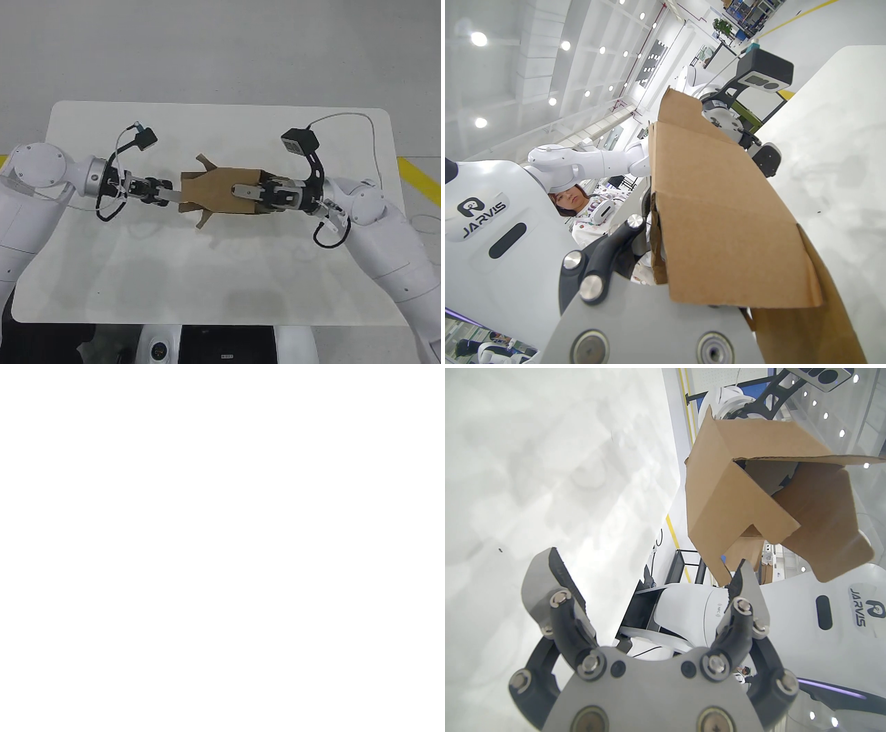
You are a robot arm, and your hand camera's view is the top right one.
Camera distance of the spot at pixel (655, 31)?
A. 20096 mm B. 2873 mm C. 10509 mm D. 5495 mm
D
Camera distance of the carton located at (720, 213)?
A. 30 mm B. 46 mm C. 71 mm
C
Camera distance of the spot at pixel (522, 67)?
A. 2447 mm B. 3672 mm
B
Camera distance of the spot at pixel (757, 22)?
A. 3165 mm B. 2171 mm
A
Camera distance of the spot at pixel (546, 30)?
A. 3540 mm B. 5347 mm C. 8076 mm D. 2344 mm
A
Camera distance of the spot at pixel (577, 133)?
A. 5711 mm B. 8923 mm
A
